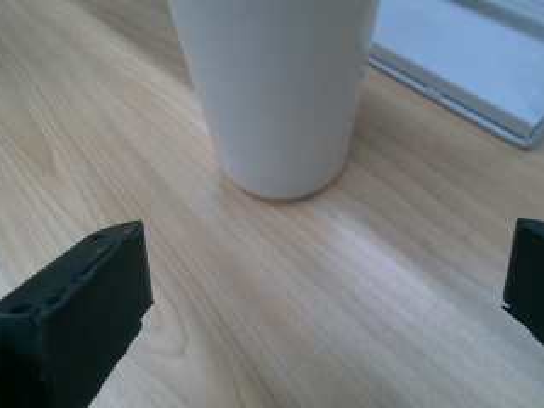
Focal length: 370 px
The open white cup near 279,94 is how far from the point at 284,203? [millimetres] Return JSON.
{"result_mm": 62}
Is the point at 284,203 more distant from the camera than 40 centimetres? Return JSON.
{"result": false}
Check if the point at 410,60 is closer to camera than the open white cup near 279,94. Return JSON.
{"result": false}
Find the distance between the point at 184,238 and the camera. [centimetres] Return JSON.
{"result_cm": 16.4}
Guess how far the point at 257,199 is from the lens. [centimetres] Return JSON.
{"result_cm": 17.5}
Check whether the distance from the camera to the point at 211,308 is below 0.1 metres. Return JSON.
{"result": false}
